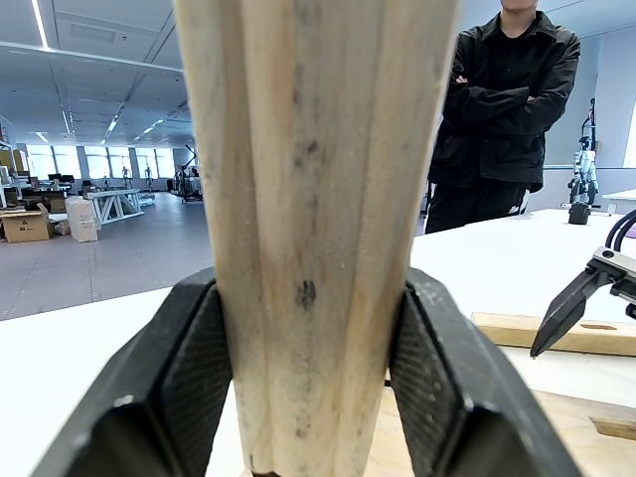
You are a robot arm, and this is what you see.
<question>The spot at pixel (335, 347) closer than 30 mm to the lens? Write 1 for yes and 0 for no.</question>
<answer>0</answer>
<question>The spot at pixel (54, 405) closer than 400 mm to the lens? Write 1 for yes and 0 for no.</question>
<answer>1</answer>
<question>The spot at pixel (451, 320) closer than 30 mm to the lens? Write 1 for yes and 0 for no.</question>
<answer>0</answer>
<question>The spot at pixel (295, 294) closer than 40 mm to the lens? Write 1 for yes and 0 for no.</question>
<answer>0</answer>
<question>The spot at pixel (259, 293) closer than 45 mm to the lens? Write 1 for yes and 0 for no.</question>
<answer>0</answer>
